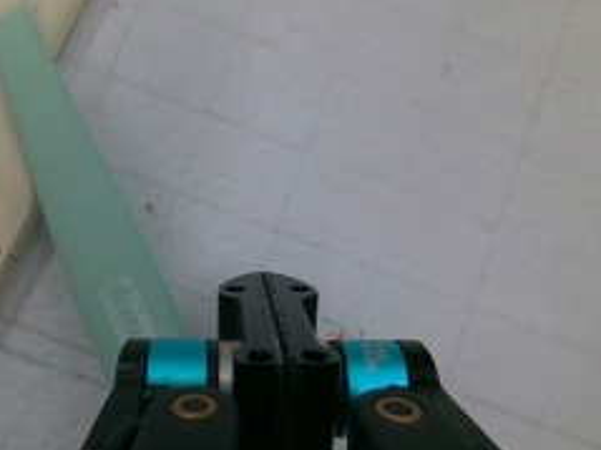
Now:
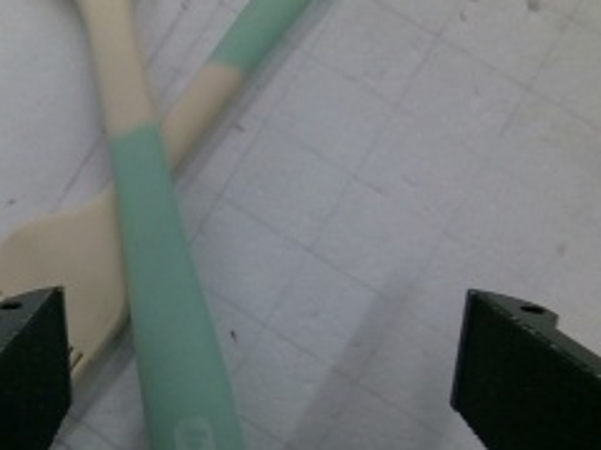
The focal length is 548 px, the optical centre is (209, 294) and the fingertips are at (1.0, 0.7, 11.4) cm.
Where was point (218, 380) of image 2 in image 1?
[138, 243]
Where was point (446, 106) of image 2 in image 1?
out of view
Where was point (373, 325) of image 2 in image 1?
[282, 173]
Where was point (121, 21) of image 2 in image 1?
out of view
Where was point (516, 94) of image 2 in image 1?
out of view
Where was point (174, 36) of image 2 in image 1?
out of view
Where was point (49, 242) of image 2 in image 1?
out of view
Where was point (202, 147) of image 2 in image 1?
[82, 29]
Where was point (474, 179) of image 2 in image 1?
[353, 16]
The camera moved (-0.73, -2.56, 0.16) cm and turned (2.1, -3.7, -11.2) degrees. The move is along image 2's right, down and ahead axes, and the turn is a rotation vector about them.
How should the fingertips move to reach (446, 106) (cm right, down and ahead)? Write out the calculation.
Match in image 1: out of view, so can't triangulate
Depth ≈ 12.5 cm
Right of the camera = (x - centre x) × depth / focal length = (446 - 209) × 12.5 / 548 = 5.4 cm
Down from the camera = (y - centre y) × depth / focal length = (106 - 294) × 12.5 / 548 = -4.3 cm
Offset = (right, down, depth) - fingertips = (5.4, -4.3, 12.5) - (1.0, 0.7, 11.4) = (4.4, -5.0, 1.1) cm
Between the fingers? no
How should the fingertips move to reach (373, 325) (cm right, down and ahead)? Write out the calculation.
Match in image 1: (282, 173)
Lens distortion: small
Without the rotation = (282, 173) rotated by (-2.1, 3.7, 11.2) degrees = (338, 212)
Parallax in y = 212 - 325 = -113 px
Pixels from centre = 212 - 294 = -82 px
Depth = (focal length × move down - pixels from centre × move ahead) / parallax = (548 × (-2.56) - (-82) × 0.16) / (-113) = (-1402.88 - (-13.12)) / (-113) = -1389.76 / (-113) = 12.3 cm
Right of the camera = (x - centre x) × depth / focal length = (373 - 209) × 12.3 / 548 = 3.7 cm
Down from the camera = (y - centre y) × depth / focal length = (325 - 294) × 12.3 / 548 = 0.7 cm
Offset = (right, down, depth) - fingertips = (3.7, 0.7, 12.3) - (1.0, 0.7, 11.4) = (2.7, 0.0, 0.9) cm
Between the fingers? maybe
